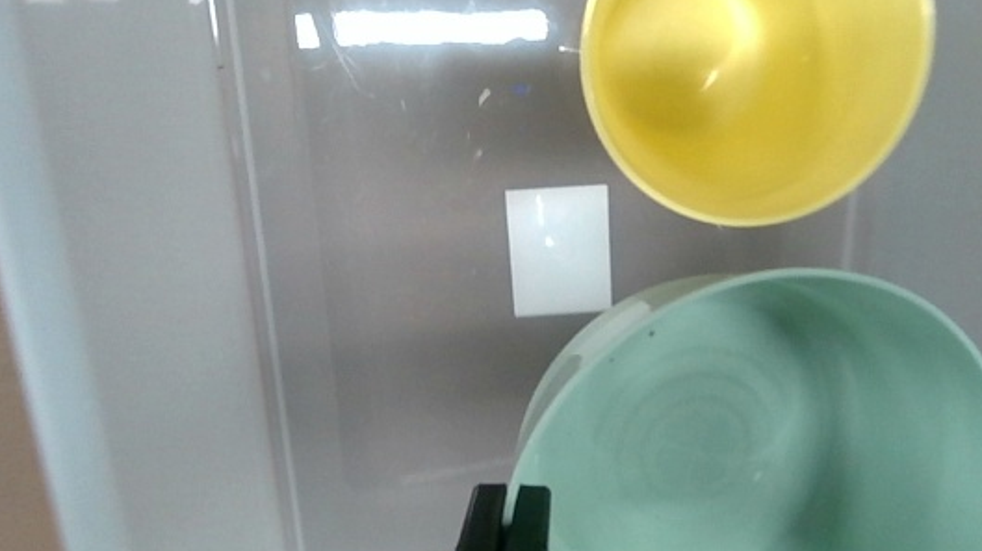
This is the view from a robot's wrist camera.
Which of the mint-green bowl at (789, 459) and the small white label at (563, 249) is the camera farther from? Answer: The small white label is deeper.
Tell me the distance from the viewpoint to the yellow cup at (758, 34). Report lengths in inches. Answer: Approximately 9.1 inches.
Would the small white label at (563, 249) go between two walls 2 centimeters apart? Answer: no
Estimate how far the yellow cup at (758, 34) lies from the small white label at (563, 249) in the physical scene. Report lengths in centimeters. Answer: Estimated: 9.6 centimeters.
